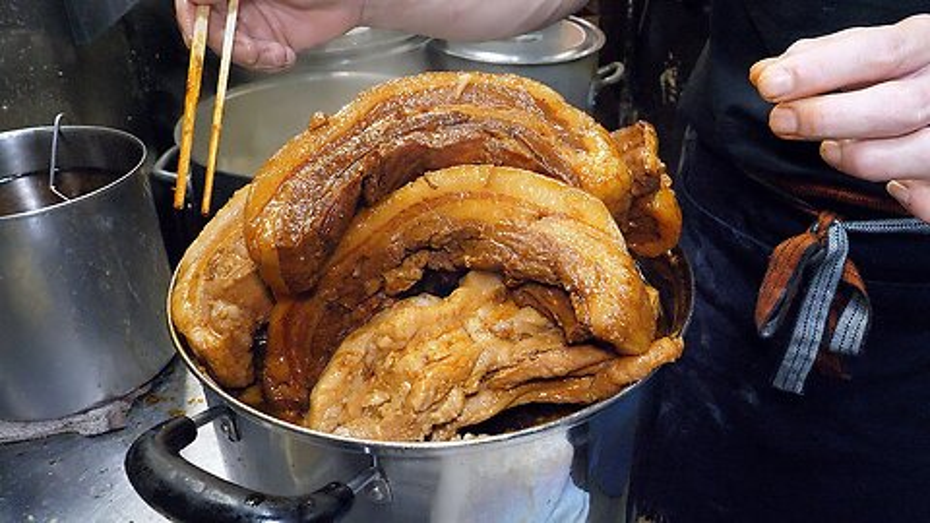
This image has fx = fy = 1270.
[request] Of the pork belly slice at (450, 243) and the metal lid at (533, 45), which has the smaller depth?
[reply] Looks like the pork belly slice.
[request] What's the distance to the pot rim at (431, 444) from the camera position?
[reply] Its depth is about 73.8 centimeters.
